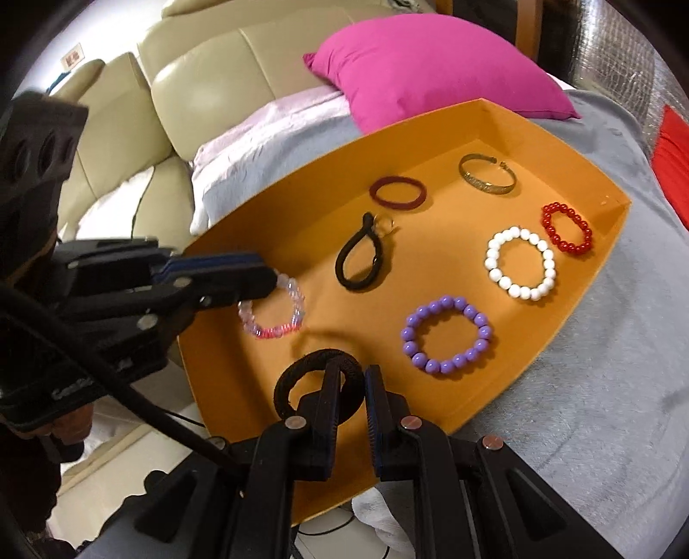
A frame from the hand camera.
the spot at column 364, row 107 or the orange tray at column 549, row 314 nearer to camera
the orange tray at column 549, row 314
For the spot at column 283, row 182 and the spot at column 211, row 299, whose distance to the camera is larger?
the spot at column 283, row 182
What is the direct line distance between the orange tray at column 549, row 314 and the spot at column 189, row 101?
0.665 m
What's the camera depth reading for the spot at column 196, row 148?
0.411 m
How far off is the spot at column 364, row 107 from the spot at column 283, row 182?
0.156 m
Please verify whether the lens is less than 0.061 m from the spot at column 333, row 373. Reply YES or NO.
NO
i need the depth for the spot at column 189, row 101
0.351 m
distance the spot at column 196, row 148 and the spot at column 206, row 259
0.485 m
